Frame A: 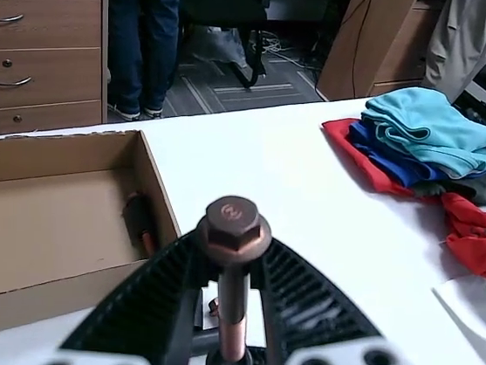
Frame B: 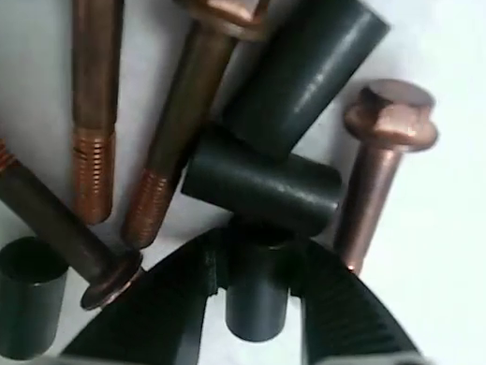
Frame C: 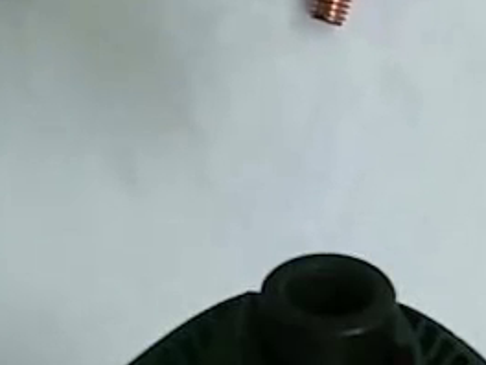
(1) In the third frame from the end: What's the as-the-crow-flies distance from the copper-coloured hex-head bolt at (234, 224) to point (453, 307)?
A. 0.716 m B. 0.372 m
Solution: B.
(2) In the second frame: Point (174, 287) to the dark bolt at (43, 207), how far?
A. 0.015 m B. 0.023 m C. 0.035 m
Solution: C.
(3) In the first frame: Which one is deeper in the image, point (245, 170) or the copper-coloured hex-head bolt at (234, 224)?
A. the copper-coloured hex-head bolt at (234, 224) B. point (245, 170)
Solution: B.
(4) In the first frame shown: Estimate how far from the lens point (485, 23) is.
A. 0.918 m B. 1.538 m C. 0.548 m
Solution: B.
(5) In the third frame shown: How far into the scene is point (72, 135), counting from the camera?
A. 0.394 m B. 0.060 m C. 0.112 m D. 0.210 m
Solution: D.
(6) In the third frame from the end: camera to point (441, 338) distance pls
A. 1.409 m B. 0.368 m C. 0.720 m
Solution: B.
